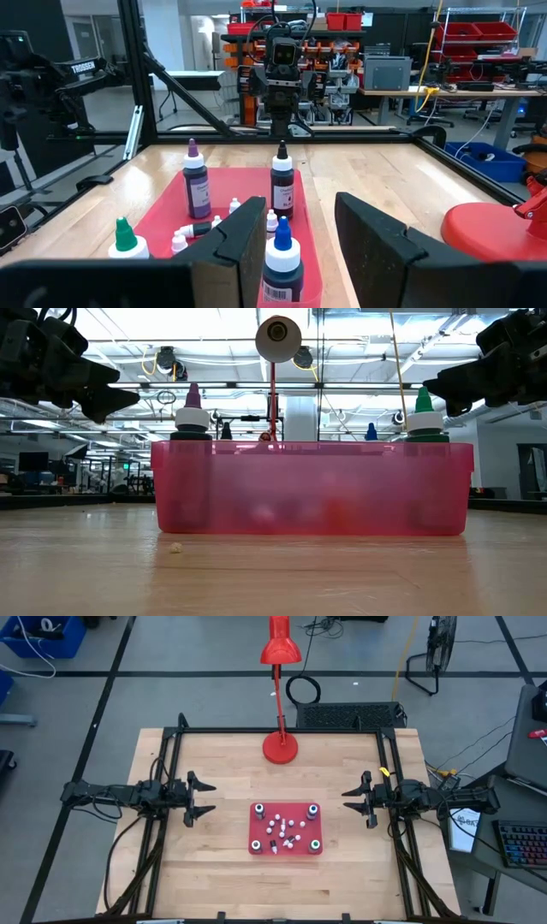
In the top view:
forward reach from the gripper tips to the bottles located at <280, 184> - 10.2 in.
